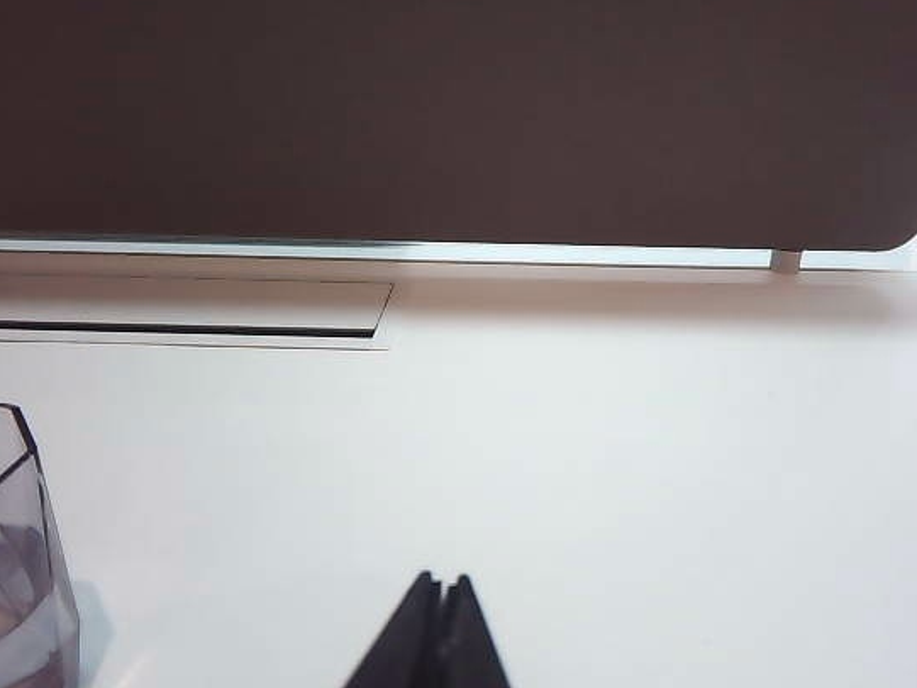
| the mug seen at (17,573) lateral offset from jaws | left: 6 inches |
| camera range to the mug seen at (17,573) | 9 inches |
